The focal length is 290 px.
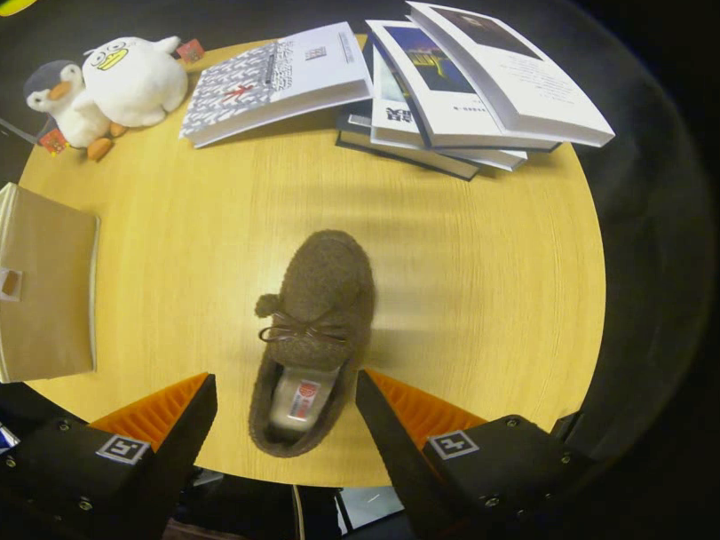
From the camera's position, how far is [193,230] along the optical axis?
0.303 meters

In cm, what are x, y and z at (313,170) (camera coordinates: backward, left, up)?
(-31.8, 4.9, 13.3)

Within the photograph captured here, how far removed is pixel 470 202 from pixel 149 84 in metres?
0.461

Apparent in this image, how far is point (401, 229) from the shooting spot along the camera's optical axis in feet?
1.020

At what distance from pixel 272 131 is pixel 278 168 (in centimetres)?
6.7

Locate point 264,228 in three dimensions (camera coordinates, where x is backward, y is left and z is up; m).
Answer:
(-0.306, 0.105, 0.053)

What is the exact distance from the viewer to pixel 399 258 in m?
0.307

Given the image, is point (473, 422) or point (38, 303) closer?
point (473, 422)

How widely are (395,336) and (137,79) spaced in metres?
0.502

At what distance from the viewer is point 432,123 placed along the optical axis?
220 mm

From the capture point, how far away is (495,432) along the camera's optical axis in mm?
79

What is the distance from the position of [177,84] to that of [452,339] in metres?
0.540

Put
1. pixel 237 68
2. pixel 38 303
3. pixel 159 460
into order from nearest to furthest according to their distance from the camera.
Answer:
pixel 159 460, pixel 38 303, pixel 237 68

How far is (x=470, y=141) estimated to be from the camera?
235 mm

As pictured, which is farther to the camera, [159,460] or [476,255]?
[476,255]

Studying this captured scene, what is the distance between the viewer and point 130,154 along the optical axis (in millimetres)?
316

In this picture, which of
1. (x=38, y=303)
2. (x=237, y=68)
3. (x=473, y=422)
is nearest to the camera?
(x=473, y=422)

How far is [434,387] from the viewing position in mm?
288

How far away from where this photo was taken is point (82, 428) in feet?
0.159

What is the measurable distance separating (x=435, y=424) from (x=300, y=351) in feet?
0.457

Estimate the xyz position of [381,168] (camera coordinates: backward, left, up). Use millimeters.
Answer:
(-321, -30, 134)

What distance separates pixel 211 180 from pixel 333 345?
10.65 inches
